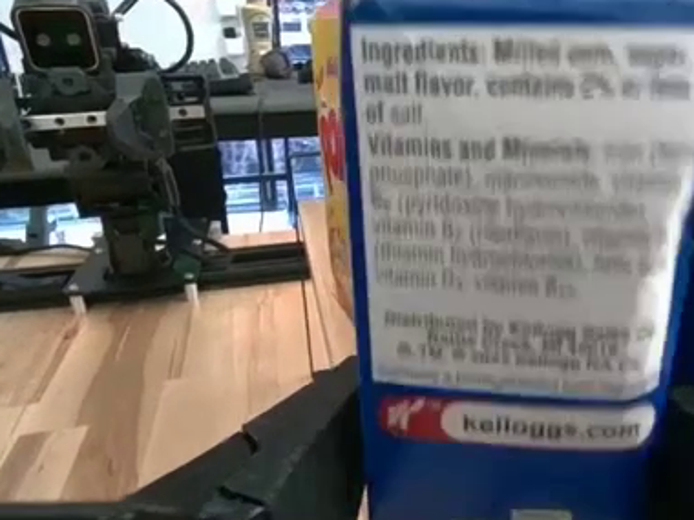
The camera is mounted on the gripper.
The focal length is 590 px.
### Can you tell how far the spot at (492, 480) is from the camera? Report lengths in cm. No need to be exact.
I'd estimate 8 cm.

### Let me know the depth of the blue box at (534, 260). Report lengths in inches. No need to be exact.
It's roughly 3 in from the lens.

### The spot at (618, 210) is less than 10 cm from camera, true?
yes

